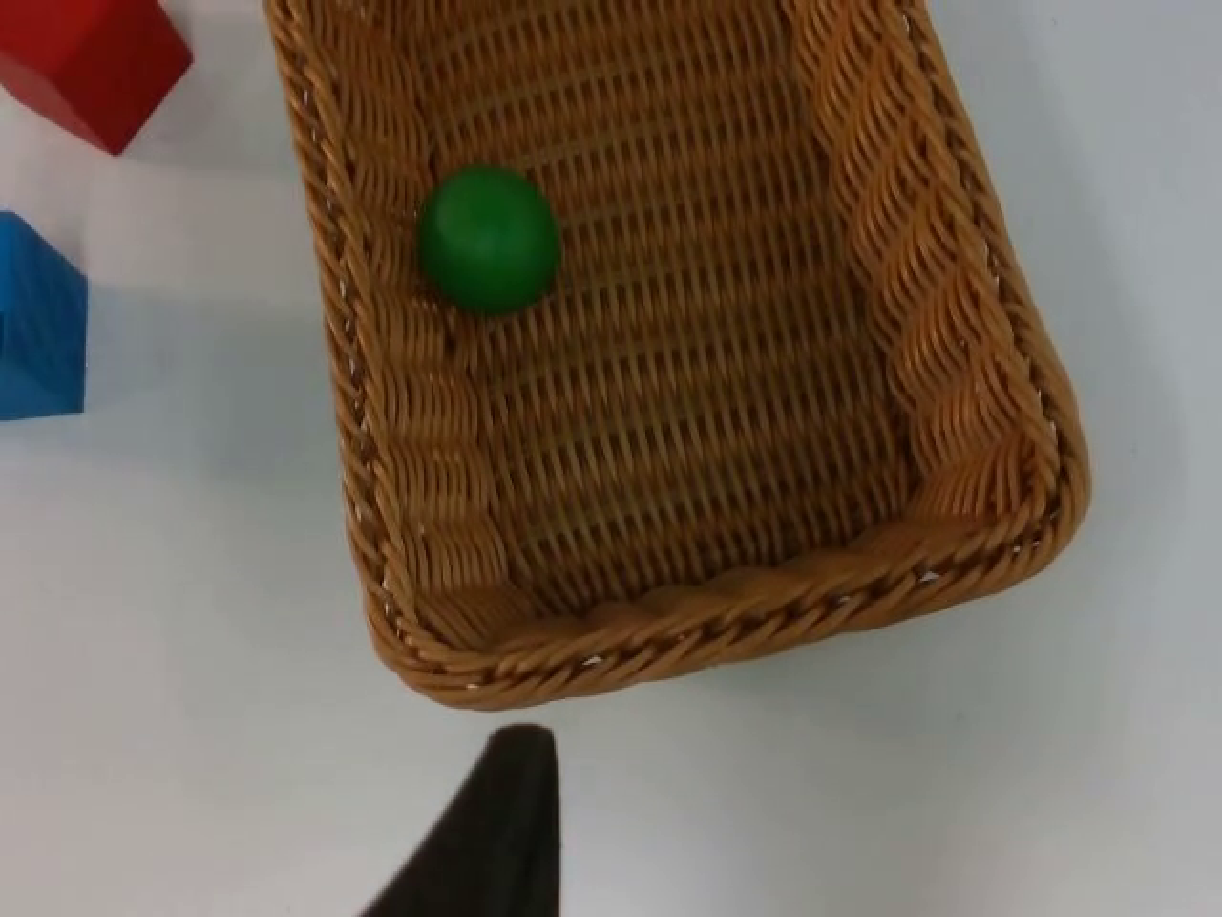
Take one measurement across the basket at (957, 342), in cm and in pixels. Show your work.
Real size: about 18.9 cm
Opposite edges: (331, 363), (1015, 254)
Apparent size = sqrt((1015 - 331)^2 + (363 - 254)^2) = 693 px
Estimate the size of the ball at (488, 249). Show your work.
Real size: about 4.4 cm
Opposite edges: (488, 167), (488, 316)
Apparent size = 316 - 167 = 149 px
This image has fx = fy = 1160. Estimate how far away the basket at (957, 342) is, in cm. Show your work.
Depth = focal length * real size / apparent size = 1160 * 18.9 / 693 = 31.6 cm
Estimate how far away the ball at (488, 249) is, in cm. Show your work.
Depth = focal length * real size / apparent size = 1160 * 4.4 / 149 = 34.3 cm
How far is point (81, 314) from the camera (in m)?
0.395
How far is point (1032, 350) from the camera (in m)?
0.308
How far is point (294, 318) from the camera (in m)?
0.394
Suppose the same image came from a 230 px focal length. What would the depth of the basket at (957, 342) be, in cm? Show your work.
Depth = focal length * real size / apparent size = 230 * 18.9 / 693 = 6.3 cm
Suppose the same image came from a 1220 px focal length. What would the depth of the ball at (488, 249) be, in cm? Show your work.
Depth = focal length * real size / apparent size = 1220 * 4.4 / 149 = 36.0 cm
